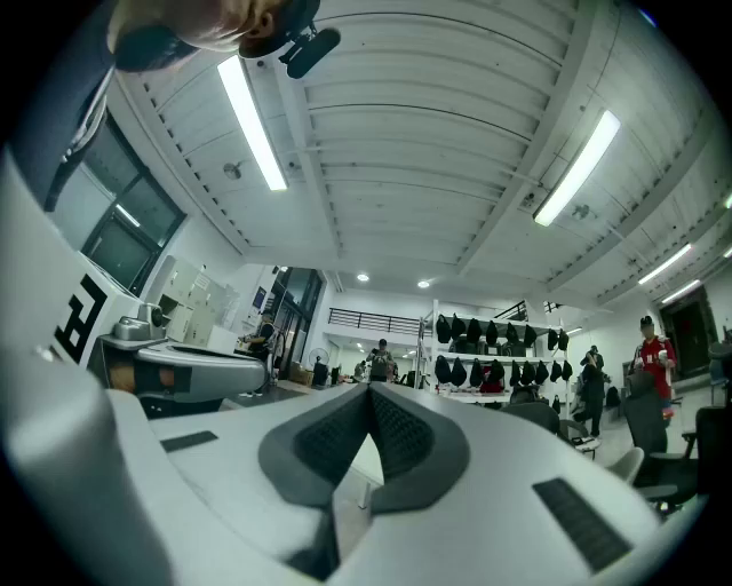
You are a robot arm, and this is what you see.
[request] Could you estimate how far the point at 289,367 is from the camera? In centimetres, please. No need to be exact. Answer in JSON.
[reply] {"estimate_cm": 553}
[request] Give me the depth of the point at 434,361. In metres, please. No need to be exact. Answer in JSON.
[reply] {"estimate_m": 1.54}
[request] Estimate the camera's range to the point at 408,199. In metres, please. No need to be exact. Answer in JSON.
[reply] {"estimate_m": 1.76}
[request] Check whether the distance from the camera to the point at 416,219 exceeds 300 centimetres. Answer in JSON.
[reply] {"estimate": false}
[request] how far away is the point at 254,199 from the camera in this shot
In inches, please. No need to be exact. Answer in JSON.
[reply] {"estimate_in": 77}
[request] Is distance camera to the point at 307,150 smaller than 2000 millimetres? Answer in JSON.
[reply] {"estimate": true}
